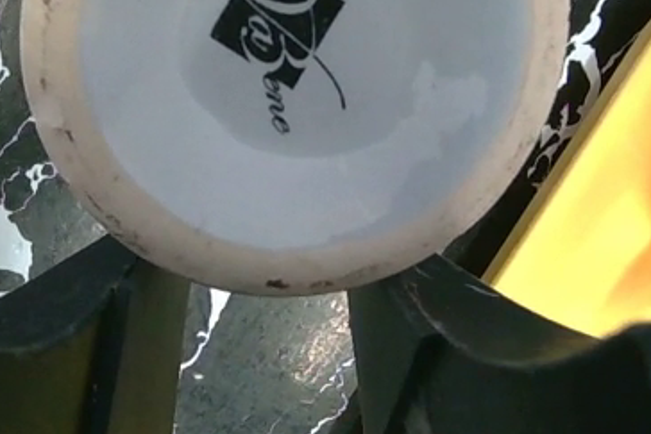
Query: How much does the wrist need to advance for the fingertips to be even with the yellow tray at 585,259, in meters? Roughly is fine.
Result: Roughly 0.02 m ahead of the tips.
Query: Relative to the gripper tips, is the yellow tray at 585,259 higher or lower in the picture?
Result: In the picture, the yellow tray at 585,259 appears lower than the gripper tips.
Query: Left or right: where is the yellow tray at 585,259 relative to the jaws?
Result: Should be right.
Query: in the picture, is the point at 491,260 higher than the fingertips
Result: No.
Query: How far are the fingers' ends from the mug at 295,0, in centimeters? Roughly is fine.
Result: approx 8 cm
